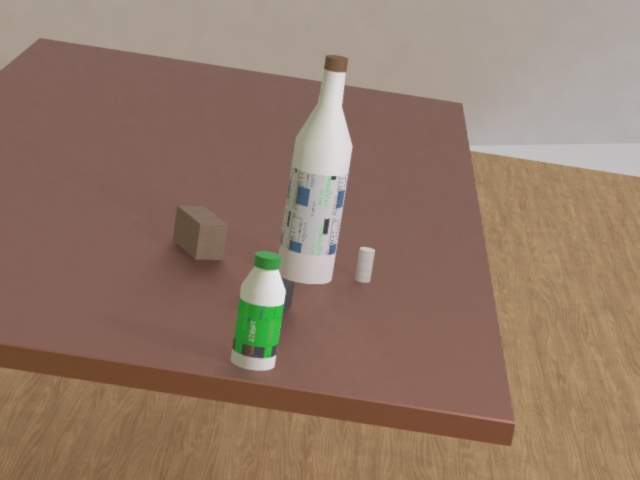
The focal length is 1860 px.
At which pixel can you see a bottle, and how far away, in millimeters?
(317, 184), 2441 millimeters

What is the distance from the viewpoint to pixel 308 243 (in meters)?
2.46

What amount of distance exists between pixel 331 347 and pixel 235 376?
0.607ft

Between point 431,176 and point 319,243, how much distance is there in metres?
0.77

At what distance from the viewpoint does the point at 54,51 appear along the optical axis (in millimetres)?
3784

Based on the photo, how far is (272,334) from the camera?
2.12 m

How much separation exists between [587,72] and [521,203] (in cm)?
121.7

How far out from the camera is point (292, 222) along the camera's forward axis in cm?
246.6

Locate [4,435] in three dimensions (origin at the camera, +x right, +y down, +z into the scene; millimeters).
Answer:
(-623, 386, 3671)

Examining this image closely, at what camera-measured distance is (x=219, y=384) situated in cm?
208.5

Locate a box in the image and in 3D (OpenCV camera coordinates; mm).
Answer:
(200,232), at (-161, -10, 2497)

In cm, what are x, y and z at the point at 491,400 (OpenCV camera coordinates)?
(19.8, 18.5, 214.0)

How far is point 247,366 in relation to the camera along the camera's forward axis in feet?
6.95

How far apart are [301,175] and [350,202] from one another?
0.50 m

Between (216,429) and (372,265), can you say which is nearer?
(372,265)

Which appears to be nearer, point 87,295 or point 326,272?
point 87,295

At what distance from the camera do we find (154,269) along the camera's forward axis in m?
2.44

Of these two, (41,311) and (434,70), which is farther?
(434,70)

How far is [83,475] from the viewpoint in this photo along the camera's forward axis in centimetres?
354.1
